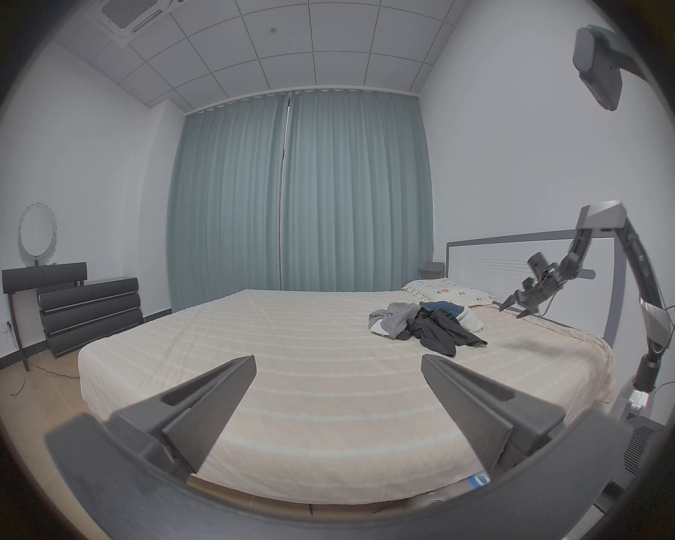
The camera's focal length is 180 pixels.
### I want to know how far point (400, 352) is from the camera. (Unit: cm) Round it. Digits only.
57

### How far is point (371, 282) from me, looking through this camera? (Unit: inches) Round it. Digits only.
76

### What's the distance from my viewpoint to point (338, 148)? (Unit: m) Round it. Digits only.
1.81

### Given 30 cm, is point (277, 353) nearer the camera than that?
No.

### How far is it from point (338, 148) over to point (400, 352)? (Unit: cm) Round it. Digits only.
206

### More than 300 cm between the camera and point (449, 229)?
No.

